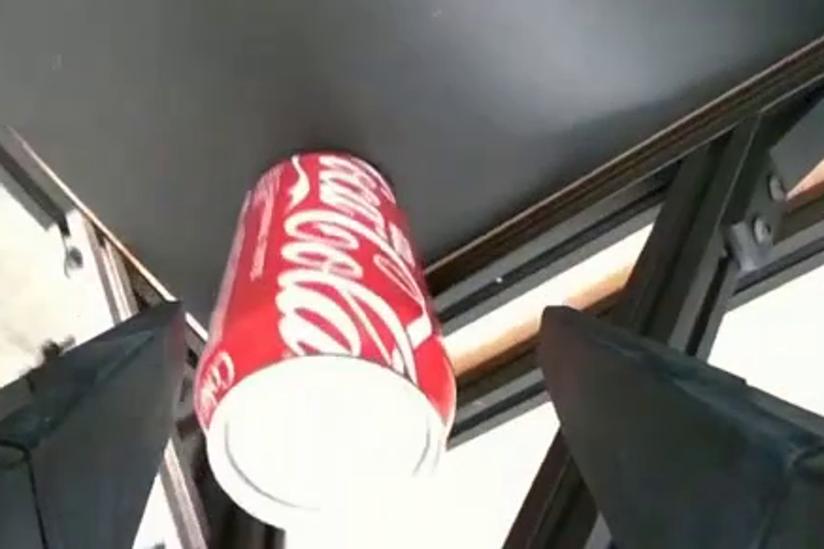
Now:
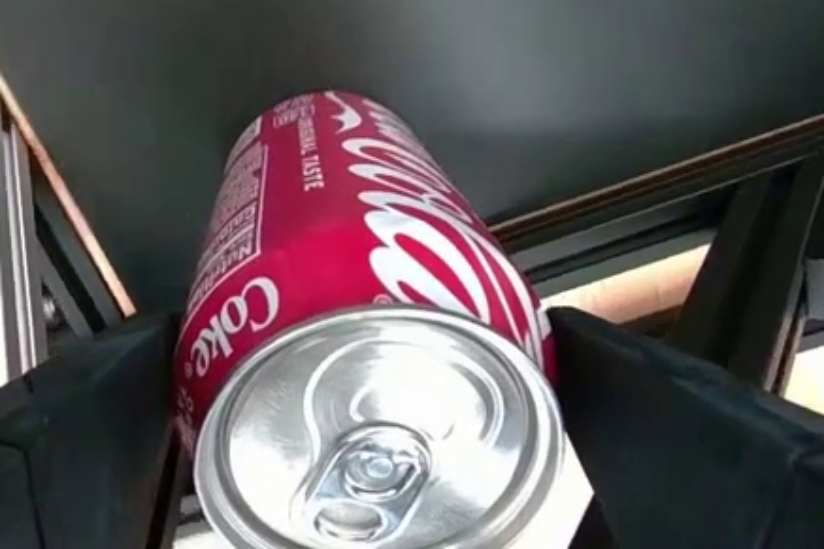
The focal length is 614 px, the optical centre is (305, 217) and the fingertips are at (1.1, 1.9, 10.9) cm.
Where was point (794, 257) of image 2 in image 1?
[711, 227]
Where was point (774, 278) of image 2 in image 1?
[692, 250]
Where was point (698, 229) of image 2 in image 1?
[661, 202]
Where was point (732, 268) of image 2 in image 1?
[664, 243]
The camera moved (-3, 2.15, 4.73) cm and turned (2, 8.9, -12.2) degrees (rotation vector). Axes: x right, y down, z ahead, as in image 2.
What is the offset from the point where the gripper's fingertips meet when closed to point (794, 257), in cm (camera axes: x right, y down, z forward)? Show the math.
Match in image 1: (711, 227)
Lens distortion: small
Corrected for the turn = (711, 227) rotated by (-2, -8.9, 12.2) degrees = (575, 316)
Disparity in x = 575 − 794 = -219 px
Pixels from centre = 575 − 305 = 270 px
Depth = (focal length × move right − pixels from centre × move ahead) ÷ disparity = (614 × (-3) − 270 × 4.73) ÷ (-219) = (-1842 − 1277.1) ÷ (-219) = -3119.1 ÷ (-219) = 14.2 cm
Right of the camera ≈ 11.5 cm
Down from the camera ≈ 0.9 cm
Offset = (right, down, depth) − fingertips = (11.5, 0.9, 14.2) − (1.1, 1.9, 10.9) = (10.4, -1.0, 3.3) cm
Between the fingers? no
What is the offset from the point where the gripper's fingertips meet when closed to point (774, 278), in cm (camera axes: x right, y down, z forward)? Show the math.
Match in image 1: (692, 250)
Lens distortion: small
Corrected for the turn = (692, 250) rotated by (-2, -8.9, 12.2) degrees = (555, 334)
Disparity in x = 555 − 774 = -219 px
Pixels from centre = 555 − 305 = 250 px
Depth = (focal length × move right − pixels from centre × move ahead) ÷ disparity = (614 × (-3) − 250 × 4.73) ÷ (-219) = (-1842 − 1182.5) ÷ (-219) = -3024.5 ÷ (-219) = 13.8 cm
Right of the camera ≈ 10.7 cm
Down from the camera ≈ 1.4 cm
Offset = (right, down, depth) − fingertips = (10.7, 1.4, 13.8) − (1.1, 1.9, 10.9) = (9.6, -0.5, 2.9) cm
Between the fingers? no
